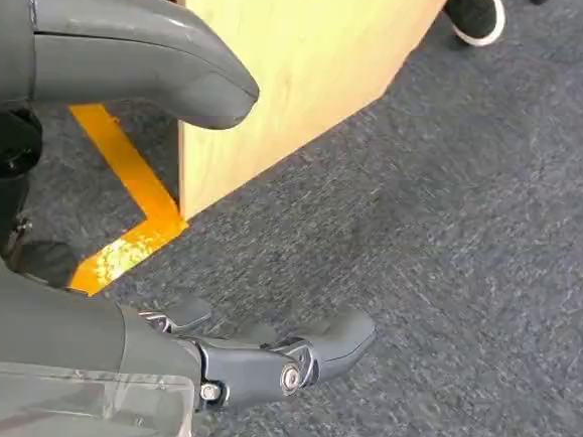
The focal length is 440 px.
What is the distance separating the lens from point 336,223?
0.840 m

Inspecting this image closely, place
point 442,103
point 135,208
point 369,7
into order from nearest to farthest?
point 369,7
point 135,208
point 442,103

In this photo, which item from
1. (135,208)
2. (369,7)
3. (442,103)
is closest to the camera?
(369,7)

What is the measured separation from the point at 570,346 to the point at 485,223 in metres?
0.273

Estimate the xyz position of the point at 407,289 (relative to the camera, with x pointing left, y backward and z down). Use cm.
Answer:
(-21.1, -82.2, 13.1)

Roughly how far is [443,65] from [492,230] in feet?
1.337

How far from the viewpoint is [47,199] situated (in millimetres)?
739

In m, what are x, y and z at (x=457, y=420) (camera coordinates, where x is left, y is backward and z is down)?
(-0.277, -0.751, 0.339)

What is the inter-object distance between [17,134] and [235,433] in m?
0.525

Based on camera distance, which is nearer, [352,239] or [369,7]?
[369,7]

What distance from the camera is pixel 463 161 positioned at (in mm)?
962

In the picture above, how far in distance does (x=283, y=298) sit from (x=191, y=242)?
0.623 feet

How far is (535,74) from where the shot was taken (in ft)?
3.621

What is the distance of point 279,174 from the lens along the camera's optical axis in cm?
84.9

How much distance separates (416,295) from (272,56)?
20.31 inches

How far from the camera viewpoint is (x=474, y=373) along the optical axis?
79.1 cm

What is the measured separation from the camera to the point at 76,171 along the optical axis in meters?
0.771

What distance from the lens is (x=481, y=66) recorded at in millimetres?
1074

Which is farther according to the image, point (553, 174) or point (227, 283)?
point (553, 174)

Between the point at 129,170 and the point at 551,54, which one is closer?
the point at 129,170

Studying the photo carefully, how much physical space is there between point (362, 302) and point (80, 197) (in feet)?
1.774

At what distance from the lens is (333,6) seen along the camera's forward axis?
1.724 feet

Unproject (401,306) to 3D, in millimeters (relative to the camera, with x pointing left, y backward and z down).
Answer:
(-197, -807, 160)
